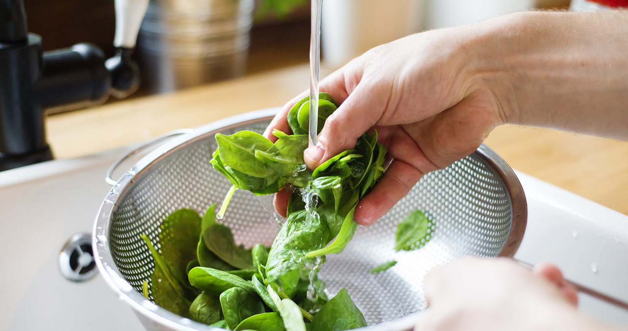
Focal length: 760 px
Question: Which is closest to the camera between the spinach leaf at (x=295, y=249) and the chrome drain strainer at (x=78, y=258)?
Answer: The spinach leaf.

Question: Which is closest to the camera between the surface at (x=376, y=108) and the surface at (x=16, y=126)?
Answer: The surface at (x=376, y=108).

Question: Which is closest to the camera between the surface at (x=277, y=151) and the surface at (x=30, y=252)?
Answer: The surface at (x=277, y=151).

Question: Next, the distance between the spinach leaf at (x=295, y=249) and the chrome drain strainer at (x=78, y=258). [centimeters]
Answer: Around 21.7 cm.

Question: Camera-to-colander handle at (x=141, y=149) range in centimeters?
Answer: Around 60.9 cm.

